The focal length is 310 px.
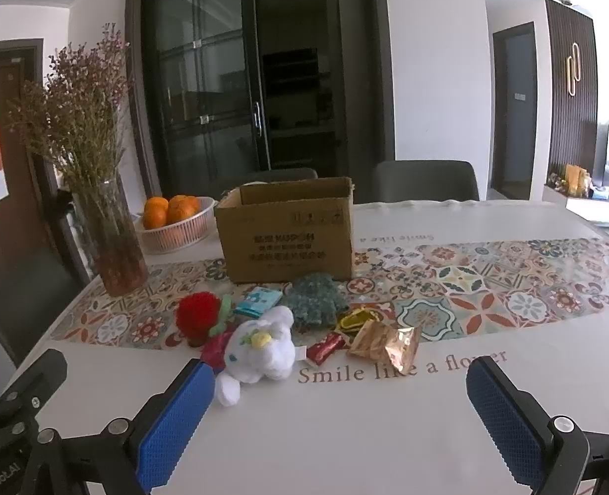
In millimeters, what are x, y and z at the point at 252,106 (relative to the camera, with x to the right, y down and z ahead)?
(-321, -829, 1657)

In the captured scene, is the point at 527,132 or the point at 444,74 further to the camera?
the point at 527,132

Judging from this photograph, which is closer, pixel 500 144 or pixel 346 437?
pixel 346 437

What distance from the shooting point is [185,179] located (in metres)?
1.901

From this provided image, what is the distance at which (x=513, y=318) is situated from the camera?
379 mm

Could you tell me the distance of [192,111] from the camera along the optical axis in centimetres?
170.4

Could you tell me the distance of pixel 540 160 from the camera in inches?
89.19

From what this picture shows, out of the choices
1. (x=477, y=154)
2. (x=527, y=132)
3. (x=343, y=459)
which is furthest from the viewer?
(x=527, y=132)

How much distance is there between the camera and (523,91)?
2.338 metres

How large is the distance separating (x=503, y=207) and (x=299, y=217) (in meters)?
0.703

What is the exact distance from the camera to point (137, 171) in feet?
5.807

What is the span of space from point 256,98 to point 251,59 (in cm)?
25.1

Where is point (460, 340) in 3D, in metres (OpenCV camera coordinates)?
(0.214, 0.126, 0.367)

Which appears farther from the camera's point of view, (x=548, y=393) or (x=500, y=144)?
(x=500, y=144)

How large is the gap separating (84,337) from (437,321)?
641 mm

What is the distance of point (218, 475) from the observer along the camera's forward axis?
241 millimetres

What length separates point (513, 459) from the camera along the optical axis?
5.6 cm

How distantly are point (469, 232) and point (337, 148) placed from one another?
1.358 m

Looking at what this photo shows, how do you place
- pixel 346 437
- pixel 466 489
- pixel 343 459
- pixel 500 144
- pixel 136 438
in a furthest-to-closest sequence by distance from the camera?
pixel 500 144 > pixel 346 437 > pixel 343 459 > pixel 466 489 > pixel 136 438

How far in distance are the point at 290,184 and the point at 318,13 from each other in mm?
1595

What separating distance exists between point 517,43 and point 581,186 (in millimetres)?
1780

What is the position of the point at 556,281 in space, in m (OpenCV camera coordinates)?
(0.479, 0.057, 0.435)

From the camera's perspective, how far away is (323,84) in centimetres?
169.5
